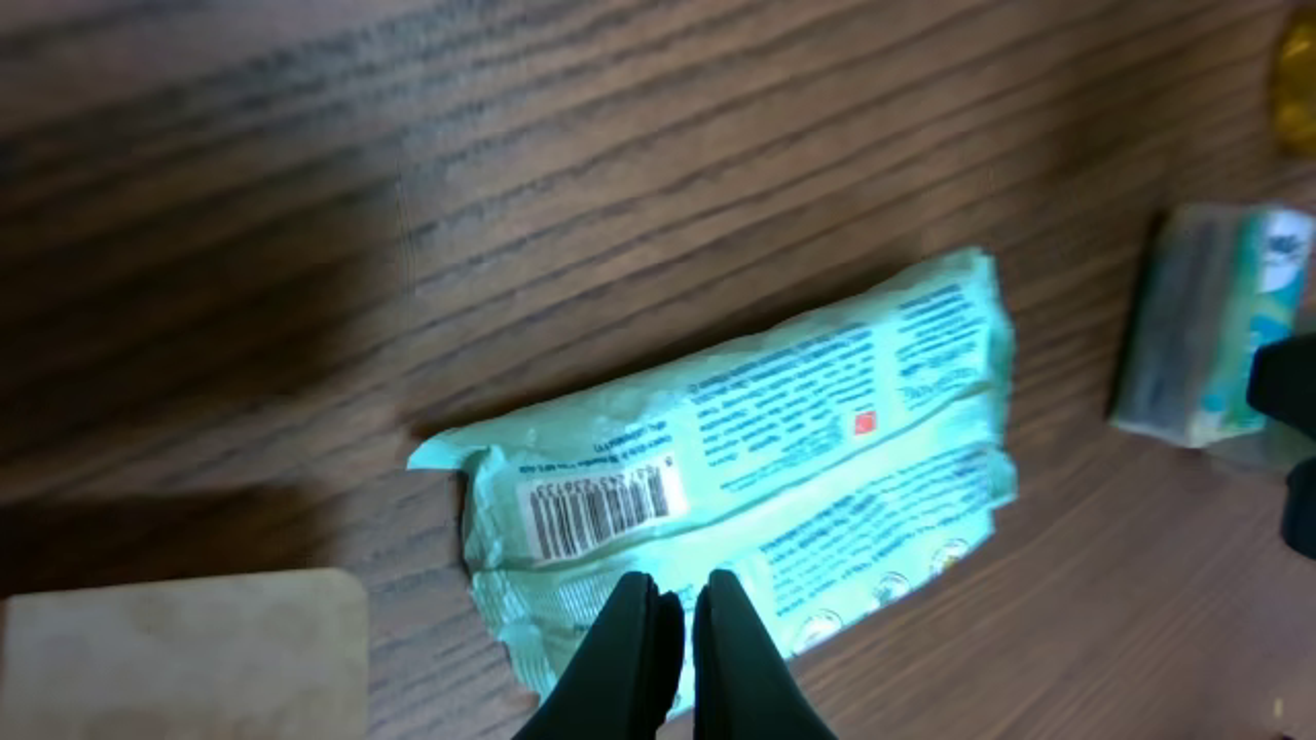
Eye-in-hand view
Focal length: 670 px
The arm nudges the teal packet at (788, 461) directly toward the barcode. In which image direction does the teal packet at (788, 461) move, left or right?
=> left
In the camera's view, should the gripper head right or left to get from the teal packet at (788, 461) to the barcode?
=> left
